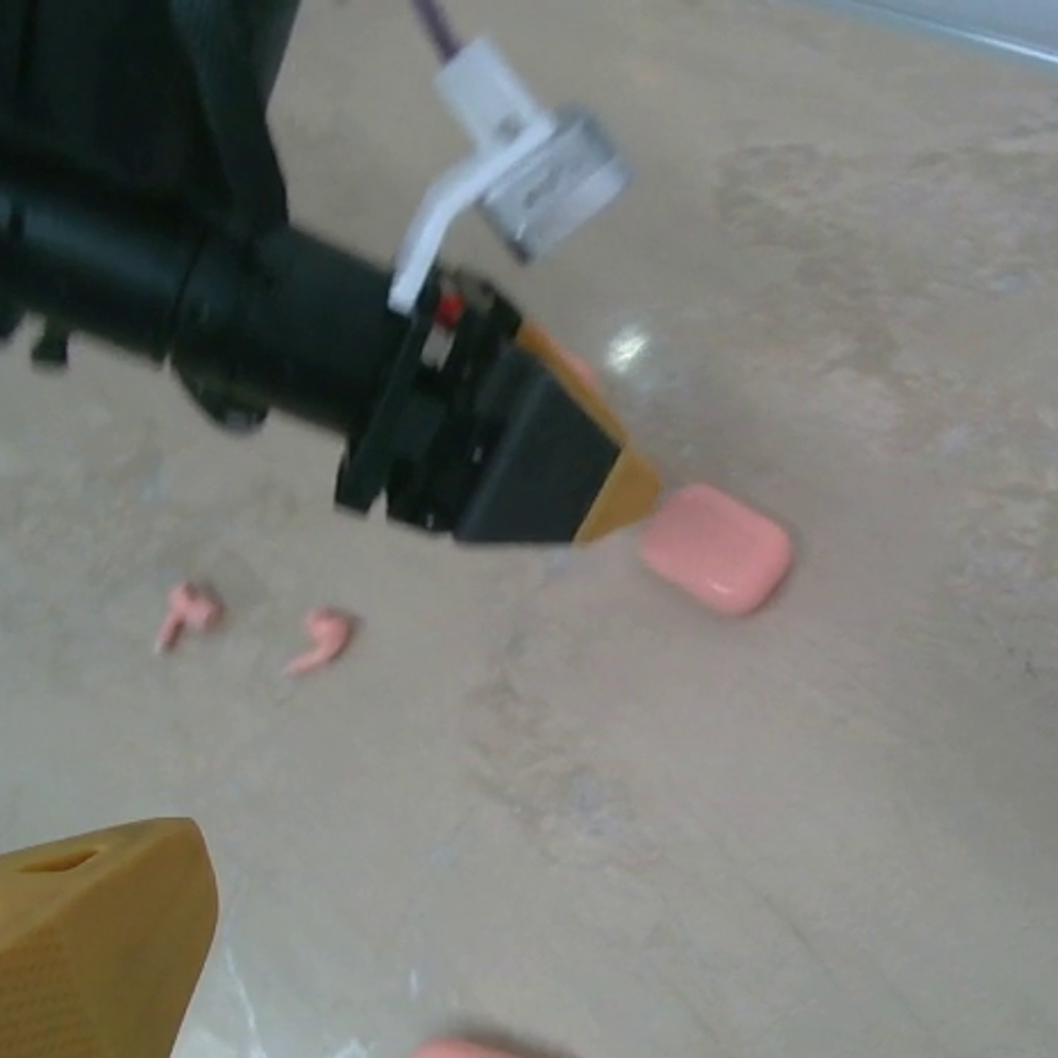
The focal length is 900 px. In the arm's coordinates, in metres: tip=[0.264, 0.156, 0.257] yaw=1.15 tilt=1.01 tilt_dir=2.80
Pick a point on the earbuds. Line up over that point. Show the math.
Earbuds: pixel (187, 609)
Going straight down, the gripper lands at: (751, 1007)
Offset right in the image ≈ -0.245 m
Offset up in the image ≈ 0.159 m
Image right, in the arm's axes = (cos(yaw), sin(yaw)) = (cos(1.15), sin(1.15)) = (0.408, 0.913)
Image up, in the arm's axes = (-sin(yaw), cos(yaw)) = (-0.913, 0.408)
Move = offset right × image right + offset up × image up = -0.245 × (0.408, 0.913) + 0.159 × (-0.913, 0.408) = (-0.245, -0.159) m
New position = tip + move = (0.264, 0.156) + (-0.245, -0.159) = (0.019, -0.003) m
Length of the move = √((-0.245)² + (-0.159)²) = 0.292 m
Lined up to begin with (within 0.02 m)? 0.292 ≥ 0.02, so no
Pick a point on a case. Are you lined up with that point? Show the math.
Case: pixel (714, 550)
Going straight down, the gripper lands at: (751, 1007)
Offset right in the image ≈ -0.006 m
Offset up in the image ≈ 0.166 m
Image right, in the arm's axes = (cos(yaw), sin(yaw)) = (cos(1.15), sin(1.15)) = (0.408, 0.913)
Image up, in the arm's axes = (-sin(yaw), cos(yaw)) = (-0.913, 0.408)
Move = offset right × image right + offset up × image up = -0.006 × (0.408, 0.913) + 0.166 × (-0.913, 0.408) = (-0.154, 0.062) m
New position = tip + move = (0.264, 0.156) + (-0.154, 0.062) = (0.110, 0.218) m
Length of the move = √((-0.154)² + 0.062²) = 0.166 m
Lined up (within 0.02 m)? 0.166 ≥ 0.02, so no
